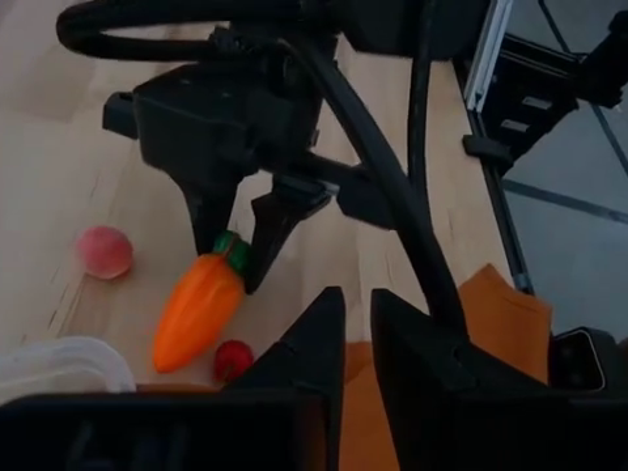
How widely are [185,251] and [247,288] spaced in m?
0.061

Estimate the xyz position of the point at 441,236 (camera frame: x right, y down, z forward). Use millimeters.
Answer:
(115, 1, 379)

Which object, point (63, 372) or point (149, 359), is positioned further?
point (149, 359)

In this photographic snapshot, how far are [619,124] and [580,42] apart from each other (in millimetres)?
708

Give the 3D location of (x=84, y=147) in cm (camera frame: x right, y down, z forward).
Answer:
(-16.9, -6.5, 31.2)

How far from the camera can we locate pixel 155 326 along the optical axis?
0.260 metres

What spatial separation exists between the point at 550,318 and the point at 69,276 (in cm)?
34.8

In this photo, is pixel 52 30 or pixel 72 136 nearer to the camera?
pixel 72 136

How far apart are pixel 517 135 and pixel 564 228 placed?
1319 mm

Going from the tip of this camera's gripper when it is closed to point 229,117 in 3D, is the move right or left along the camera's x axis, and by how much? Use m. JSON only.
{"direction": "left", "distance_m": 0.044}

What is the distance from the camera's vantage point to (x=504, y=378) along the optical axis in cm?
6.2

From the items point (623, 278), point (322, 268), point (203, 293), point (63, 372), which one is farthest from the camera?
point (623, 278)

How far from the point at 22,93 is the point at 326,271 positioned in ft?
0.870

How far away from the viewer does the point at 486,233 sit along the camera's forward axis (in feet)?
1.309

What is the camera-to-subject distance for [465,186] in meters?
0.426

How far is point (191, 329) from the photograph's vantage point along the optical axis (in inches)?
9.04

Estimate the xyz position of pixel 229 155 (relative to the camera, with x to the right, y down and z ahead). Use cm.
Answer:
(-3.4, -3.2, 17.0)

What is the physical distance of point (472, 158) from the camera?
1.489 feet

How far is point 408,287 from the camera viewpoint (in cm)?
33.9

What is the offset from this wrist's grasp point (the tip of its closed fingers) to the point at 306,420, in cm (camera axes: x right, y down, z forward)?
(-1.2, -0.3, -7.0)

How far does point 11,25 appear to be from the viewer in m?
0.353

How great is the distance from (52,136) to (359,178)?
0.239 metres

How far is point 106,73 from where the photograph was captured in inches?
14.02

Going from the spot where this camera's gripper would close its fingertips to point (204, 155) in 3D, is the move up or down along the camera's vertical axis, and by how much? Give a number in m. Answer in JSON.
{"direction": "up", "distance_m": 0.053}

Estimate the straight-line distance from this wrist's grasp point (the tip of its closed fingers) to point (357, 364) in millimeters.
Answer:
177

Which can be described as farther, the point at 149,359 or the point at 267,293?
the point at 267,293

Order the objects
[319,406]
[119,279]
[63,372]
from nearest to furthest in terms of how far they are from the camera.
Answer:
[319,406] < [63,372] < [119,279]
